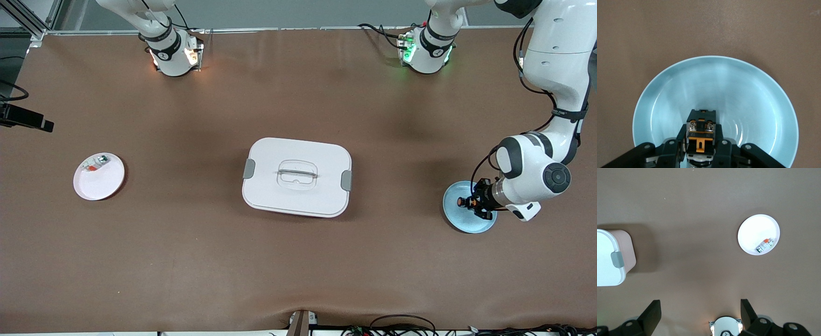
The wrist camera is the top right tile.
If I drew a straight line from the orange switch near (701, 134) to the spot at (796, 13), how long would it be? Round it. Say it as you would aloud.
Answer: sixteen centimetres
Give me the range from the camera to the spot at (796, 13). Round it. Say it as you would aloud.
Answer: fourteen centimetres
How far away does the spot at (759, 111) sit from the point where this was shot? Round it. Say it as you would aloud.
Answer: sixteen centimetres
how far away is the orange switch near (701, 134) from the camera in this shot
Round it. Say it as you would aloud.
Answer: thirteen centimetres
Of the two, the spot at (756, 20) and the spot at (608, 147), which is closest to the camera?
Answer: the spot at (756, 20)
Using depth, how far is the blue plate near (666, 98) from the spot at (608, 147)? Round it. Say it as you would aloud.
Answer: eleven centimetres
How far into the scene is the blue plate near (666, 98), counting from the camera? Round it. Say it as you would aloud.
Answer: sixteen centimetres
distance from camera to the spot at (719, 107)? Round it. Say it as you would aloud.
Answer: sixteen centimetres
